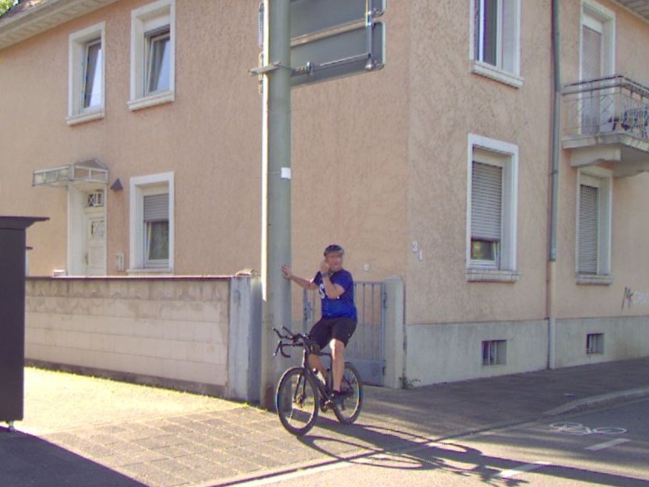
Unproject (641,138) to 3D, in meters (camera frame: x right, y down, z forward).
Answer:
(5.56, -1.81, 16.93)

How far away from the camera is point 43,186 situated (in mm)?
18520

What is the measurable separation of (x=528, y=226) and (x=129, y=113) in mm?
7806

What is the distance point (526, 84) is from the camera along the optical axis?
51.3 ft

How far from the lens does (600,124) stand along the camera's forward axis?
18724mm

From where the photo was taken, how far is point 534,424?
403 inches

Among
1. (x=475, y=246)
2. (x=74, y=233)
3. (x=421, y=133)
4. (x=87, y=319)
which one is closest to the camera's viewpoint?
(x=87, y=319)

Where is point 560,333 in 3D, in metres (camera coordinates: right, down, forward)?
(4.12, 1.60, 16.36)

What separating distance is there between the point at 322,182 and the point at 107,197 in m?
5.61

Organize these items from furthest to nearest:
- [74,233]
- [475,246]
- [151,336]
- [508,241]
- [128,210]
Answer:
1. [74,233]
2. [128,210]
3. [508,241]
4. [475,246]
5. [151,336]

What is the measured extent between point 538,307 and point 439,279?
11.0 feet

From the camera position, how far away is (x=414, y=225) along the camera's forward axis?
42.2ft

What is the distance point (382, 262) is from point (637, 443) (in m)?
4.80

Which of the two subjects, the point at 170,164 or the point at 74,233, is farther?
the point at 74,233

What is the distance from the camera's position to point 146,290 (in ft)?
36.4

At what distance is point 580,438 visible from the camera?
9.35 metres

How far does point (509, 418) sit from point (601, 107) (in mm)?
10008

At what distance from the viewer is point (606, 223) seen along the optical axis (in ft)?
61.8

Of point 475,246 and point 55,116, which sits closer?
point 475,246

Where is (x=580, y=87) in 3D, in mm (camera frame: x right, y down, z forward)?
(4664, -2826, 17440)

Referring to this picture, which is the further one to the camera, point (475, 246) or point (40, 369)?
point (475, 246)

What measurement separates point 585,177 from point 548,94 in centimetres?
225

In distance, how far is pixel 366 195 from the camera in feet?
43.4
